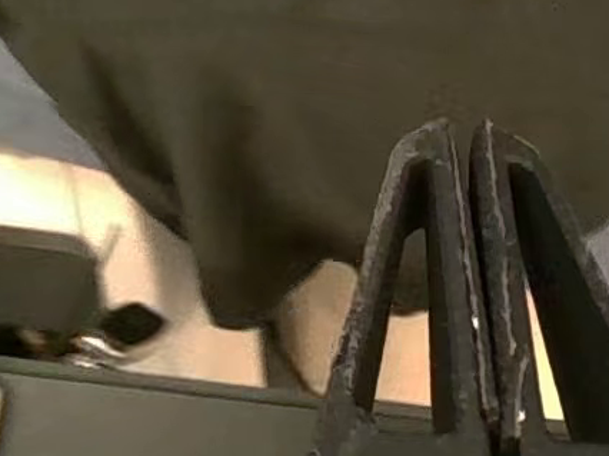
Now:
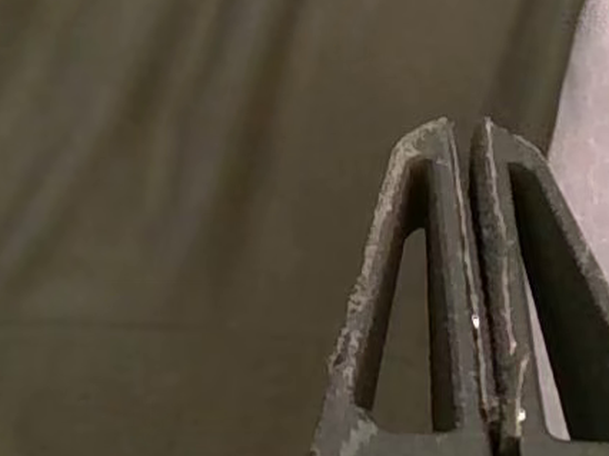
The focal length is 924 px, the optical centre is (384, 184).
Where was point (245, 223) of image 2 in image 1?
out of view
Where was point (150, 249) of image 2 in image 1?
out of view
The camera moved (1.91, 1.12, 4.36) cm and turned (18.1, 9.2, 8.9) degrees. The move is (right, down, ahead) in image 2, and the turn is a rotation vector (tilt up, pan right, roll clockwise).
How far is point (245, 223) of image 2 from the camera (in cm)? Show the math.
Same point in image 1: out of view, so can't triangulate
Depth by eye ≈ 20.4 cm
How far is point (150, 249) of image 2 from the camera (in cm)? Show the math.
Same point in image 1: out of view, so can't triangulate
Depth by eye ≈ 20.1 cm
